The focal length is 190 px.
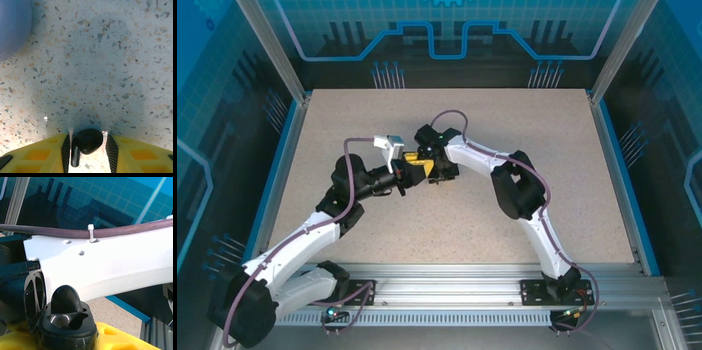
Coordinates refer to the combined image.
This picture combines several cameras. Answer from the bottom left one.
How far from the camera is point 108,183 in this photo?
700 mm

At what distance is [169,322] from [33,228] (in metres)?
0.737

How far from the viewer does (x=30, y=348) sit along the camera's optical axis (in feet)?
0.224

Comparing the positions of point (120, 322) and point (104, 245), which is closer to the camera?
point (104, 245)

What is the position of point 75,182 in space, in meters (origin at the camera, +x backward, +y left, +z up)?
(-0.735, 0.044, 0.314)

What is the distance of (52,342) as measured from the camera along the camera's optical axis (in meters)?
0.062

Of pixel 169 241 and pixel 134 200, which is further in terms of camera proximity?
pixel 134 200

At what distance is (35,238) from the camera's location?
0.163m

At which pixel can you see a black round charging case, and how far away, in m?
[66,340], 0.061 m

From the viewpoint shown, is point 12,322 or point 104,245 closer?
point 12,322

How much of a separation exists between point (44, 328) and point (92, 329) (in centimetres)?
1.7

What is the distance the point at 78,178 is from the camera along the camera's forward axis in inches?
28.63

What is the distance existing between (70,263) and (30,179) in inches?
30.33

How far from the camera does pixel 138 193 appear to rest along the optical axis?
67.9cm

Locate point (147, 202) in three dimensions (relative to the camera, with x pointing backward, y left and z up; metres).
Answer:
(-0.679, -0.205, 0.208)

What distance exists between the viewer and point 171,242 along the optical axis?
0.172m

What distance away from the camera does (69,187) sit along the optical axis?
0.746m

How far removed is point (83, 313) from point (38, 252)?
83 mm
